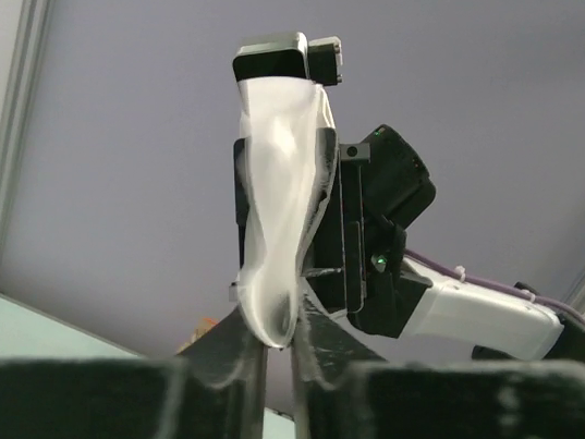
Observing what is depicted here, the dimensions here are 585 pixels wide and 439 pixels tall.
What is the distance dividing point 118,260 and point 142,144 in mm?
233

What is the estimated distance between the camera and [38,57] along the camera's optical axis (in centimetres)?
72.6

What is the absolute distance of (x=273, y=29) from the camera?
688 millimetres

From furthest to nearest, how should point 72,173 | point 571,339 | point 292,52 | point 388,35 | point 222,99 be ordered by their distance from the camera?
point 72,173 → point 222,99 → point 388,35 → point 571,339 → point 292,52

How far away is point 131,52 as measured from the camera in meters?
0.72

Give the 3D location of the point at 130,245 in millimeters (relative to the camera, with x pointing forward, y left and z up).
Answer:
(805, 310, -50)

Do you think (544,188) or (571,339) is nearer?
(571,339)

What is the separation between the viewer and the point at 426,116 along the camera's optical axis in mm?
700

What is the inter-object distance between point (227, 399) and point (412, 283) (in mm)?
329

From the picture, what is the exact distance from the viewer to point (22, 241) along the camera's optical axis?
824 mm

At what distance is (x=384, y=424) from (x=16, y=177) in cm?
92.9

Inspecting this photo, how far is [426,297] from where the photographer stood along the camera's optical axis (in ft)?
1.19

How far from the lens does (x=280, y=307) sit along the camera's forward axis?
0.10 metres

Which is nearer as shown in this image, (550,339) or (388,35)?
(550,339)

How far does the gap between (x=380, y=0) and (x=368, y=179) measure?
18.56 inches

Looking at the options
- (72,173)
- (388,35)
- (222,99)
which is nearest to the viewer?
(388,35)

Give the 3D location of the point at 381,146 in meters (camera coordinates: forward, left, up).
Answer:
(0.314, -0.065, 0.053)

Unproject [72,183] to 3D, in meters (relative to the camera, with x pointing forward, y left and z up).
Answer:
(0.785, 0.411, 0.067)

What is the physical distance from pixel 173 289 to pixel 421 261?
556 millimetres

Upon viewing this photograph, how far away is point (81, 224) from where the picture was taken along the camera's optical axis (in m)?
0.80

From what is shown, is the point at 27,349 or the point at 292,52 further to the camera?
the point at 27,349

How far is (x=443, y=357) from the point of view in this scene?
81.0 cm

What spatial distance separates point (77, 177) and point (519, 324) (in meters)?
0.74
